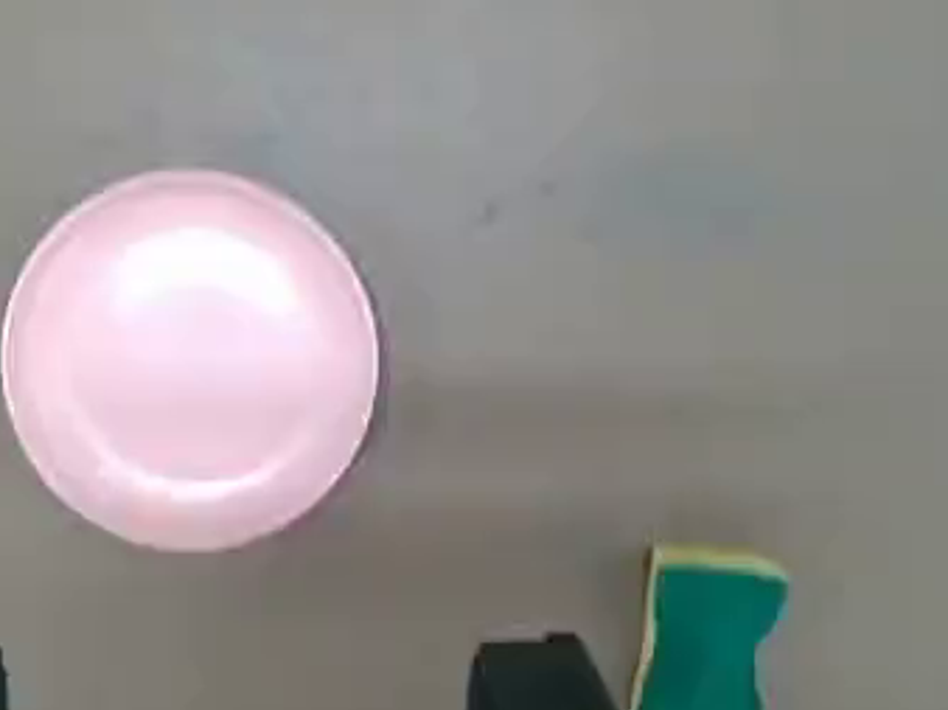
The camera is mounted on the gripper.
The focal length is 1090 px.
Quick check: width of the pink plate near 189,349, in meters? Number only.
0.199
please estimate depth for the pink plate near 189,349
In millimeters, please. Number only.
589
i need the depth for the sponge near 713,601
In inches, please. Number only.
21.9
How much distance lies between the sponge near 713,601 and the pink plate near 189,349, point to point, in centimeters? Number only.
30.4
